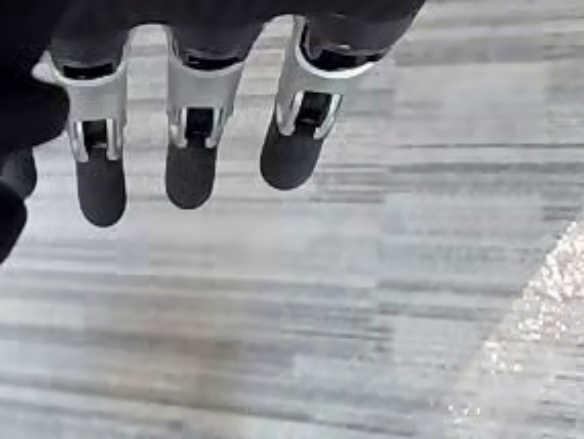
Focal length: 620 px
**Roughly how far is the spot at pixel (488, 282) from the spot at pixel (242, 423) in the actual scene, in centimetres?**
22.7 centimetres

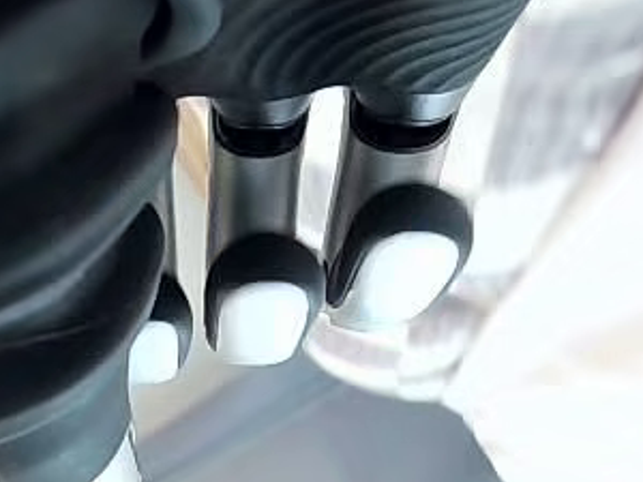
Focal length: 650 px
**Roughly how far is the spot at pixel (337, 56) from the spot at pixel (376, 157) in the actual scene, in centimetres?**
2.8 centimetres

